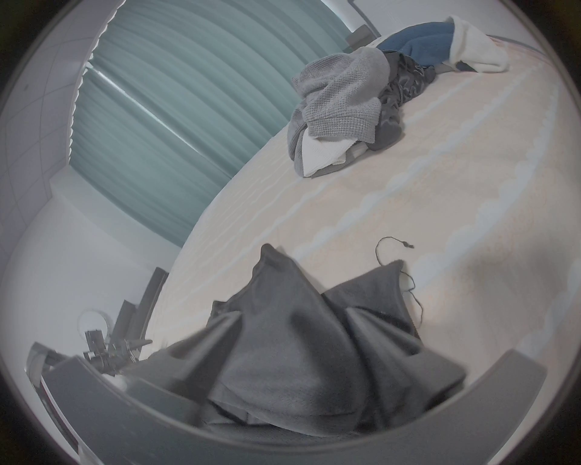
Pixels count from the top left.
Relative to the camera, pixel <193, 148> sits at a depth of 47.5 inches.
Relative to the camera, pixel <252, 278> sits at a depth of 7.1 inches.
Relative to the camera, pixel <395, 189> sits at a depth of 4.7 inches.
Relative to the camera, pixel <306, 206> sits at a depth of 8.0 inches.
Relative to the camera, pixel <187, 278> sits at a depth of 18.5 inches.
Relative to the camera, pixel <208, 98> sits at a depth of 36.6 inches.
The distance of pixel <208, 98> from pixel <252, 278> is about 58.9 inches.
Relative to the camera, pixel <179, 129> sits at a depth of 41.8 inches.
